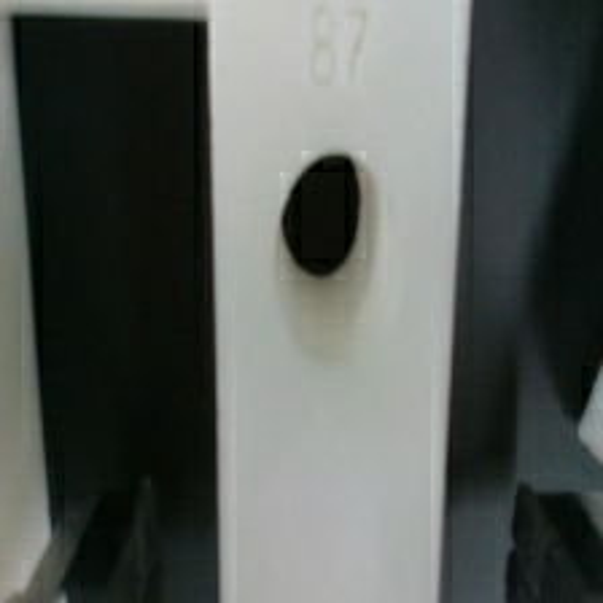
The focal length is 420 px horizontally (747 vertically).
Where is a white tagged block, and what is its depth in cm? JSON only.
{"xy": [335, 391], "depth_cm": 5.6}
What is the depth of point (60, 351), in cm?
8.3
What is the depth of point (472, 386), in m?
0.087
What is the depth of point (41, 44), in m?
0.076
